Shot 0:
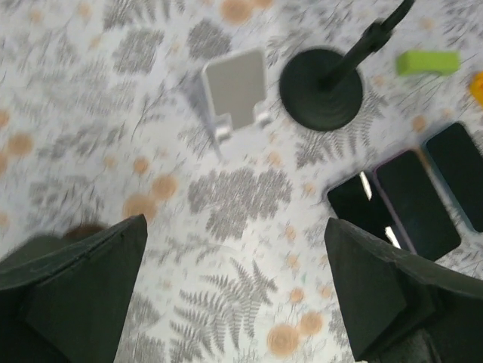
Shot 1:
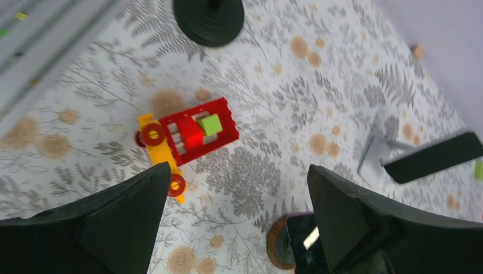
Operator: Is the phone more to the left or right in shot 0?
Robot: Right
